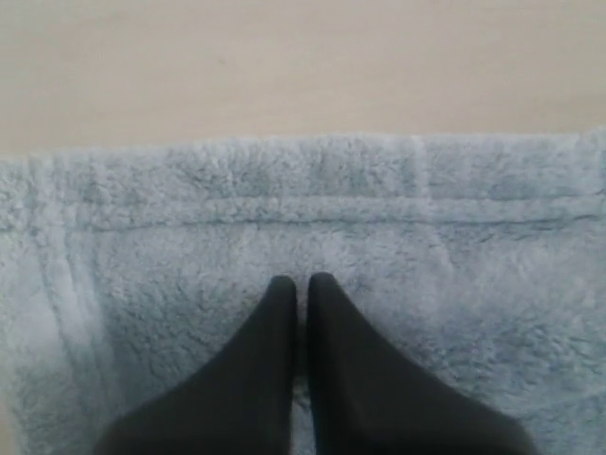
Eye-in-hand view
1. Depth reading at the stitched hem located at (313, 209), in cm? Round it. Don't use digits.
Thirteen centimetres
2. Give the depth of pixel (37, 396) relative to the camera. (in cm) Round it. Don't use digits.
Thirteen centimetres
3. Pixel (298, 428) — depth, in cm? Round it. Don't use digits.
Thirteen centimetres
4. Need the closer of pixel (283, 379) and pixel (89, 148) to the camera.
Pixel (283, 379)
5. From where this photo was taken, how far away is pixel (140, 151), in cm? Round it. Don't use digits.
Fourteen centimetres
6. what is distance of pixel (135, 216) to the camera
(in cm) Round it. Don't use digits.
Thirteen centimetres
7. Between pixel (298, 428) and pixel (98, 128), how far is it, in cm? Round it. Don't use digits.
Ten centimetres
